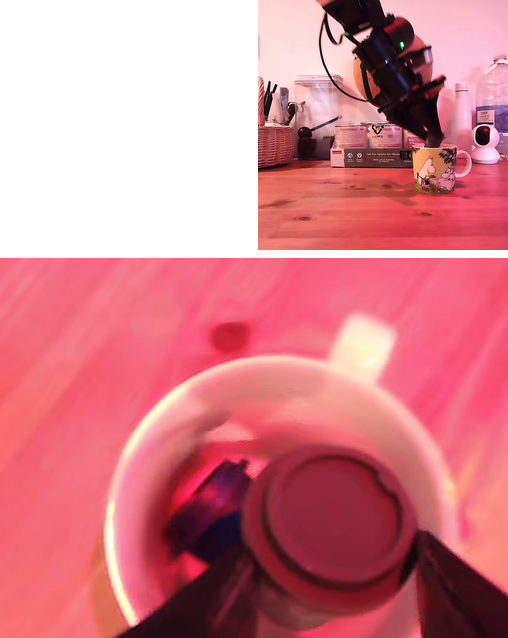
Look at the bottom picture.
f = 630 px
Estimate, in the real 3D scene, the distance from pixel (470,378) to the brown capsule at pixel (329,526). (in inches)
5.9 inches

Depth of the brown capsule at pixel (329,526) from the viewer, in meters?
0.115 meters

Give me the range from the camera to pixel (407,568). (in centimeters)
11.8 centimeters

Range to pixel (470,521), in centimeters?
22.9 centimeters

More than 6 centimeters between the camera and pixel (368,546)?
Yep

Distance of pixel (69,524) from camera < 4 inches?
Nope

